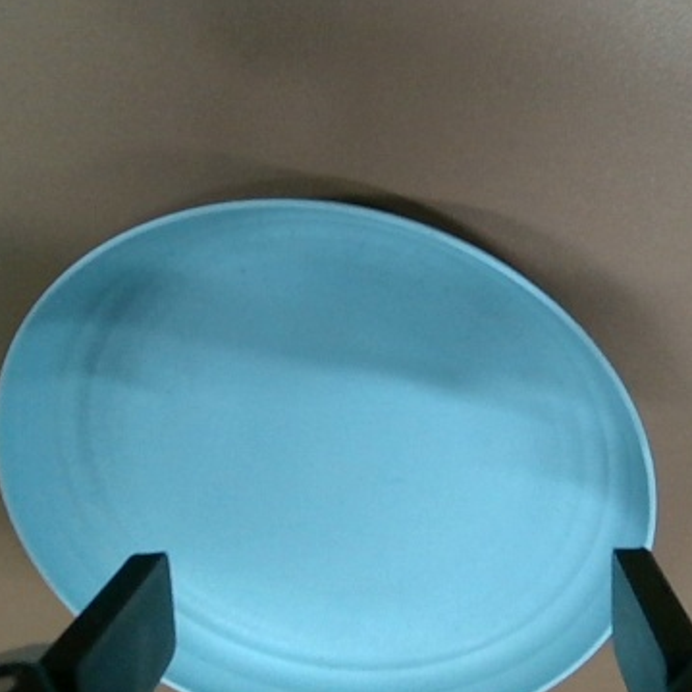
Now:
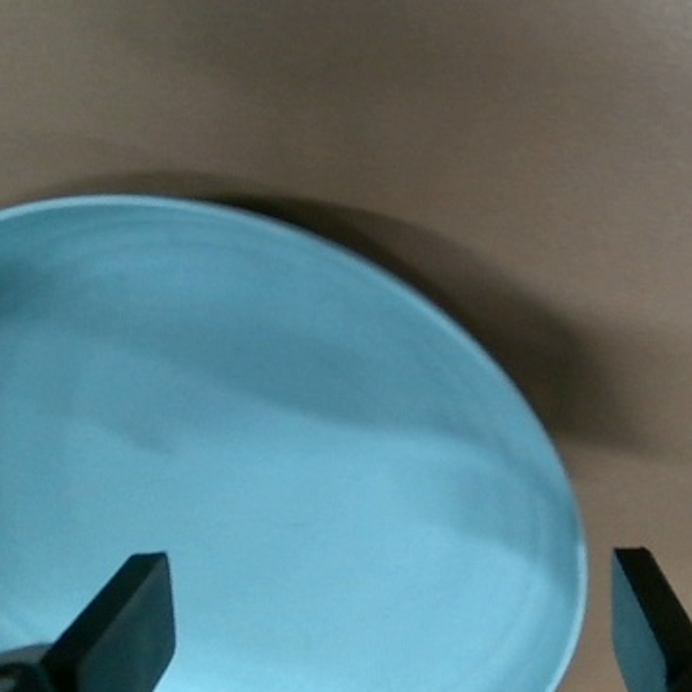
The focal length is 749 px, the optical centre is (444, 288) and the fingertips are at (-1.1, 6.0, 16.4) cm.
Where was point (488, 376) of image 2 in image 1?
[568, 334]
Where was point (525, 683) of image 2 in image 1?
[600, 607]
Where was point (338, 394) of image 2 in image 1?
[433, 361]
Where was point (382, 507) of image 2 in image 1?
[471, 460]
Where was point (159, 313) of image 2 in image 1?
[275, 299]
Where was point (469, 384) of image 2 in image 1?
[551, 344]
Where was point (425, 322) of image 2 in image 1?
[512, 293]
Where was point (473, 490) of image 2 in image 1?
[553, 438]
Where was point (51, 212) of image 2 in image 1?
[185, 220]
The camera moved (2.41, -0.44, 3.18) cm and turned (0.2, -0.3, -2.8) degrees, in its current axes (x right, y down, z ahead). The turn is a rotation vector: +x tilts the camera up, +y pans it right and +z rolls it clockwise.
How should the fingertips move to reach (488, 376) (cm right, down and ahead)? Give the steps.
Same point in image 1: (568, 334)
Lens distortion: small
Corrected for the turn = (568, 334) rotated by (-0.2, 0.3, 2.8) degrees = (570, 343)
Shift in x = 570 − 488 = 82 px
Pixels from centre = 570 − 444 = 126 px
Depth = (focal length × move right − pixels from centre × move ahead) ÷ shift = (749 × 2.41 − 126 × 3.18) ÷ 82 = (1805.09 − 400.68) ÷ 82 = 1404.41 ÷ 82 = 17.1 cm
Right of the camera = (x − centre x) × depth ÷ focal length = (488 − 444) × 17.1 ÷ 749 = 1.0 cm
Down from the camera = (y − centre y) × depth ÷ focal length = (376 − 288) × 17.1 ÷ 749 = 2.0 cm
Offset = (right, down, depth) − fingertips = (1.0, 2.0, 17.1) − (-1.1, 6.0, 16.4) = (2.1, -4.0, 0.7) cm
Between the fingers? no
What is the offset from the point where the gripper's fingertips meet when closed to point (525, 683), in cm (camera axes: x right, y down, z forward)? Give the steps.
Same point in image 1: (600, 607)
Lens distortion: small
Corrected for the turn = (600, 607) rotated by (-0.2, 0.3, 2.8) degrees = (588, 618)
Shift in y = 618 − 683 = -65 px
Pixels from centre = 618 − 288 = 330 px
Depth = (focal length × move down − pixels from centre × move ahead) ÷ shift = (749 × (-0.44) − 330 × 3.18) ÷ (-65) = (-329.56 − 1049.4) ÷ (-65) = -1378.96 ÷ (-65) = 21.2 cm
Right of the camera = (x − centre x) × depth ÷ focal length = (525 − 444) × 21.2 ÷ 749 = 2.3 cm
Down from the camera = (y − centre y) × depth ÷ focal length = (683 − 288) × 21.2 ÷ 749 = 11.2 cm
Offset = (right, down, depth) − fingertips = (2.3, 11.2, 21.2) − (-1.1, 6.0, 16.4) = (3.4, 5.2, 4.8) cm
Between the fingers? no
